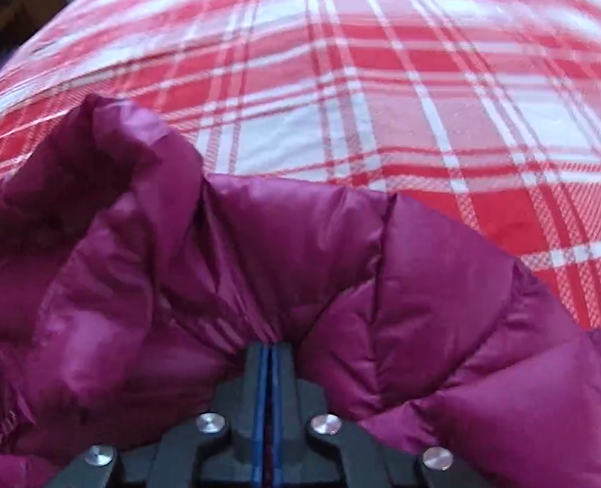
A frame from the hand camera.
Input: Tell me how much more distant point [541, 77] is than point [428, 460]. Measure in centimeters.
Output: 12.5 centimeters
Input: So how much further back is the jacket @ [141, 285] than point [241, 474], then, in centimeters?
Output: 3.9 centimeters
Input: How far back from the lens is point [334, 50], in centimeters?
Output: 21.4 centimeters
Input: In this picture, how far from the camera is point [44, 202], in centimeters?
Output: 12.3 centimeters
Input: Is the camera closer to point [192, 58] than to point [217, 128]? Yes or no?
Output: no
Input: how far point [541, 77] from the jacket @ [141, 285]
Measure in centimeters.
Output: 26.4 centimeters
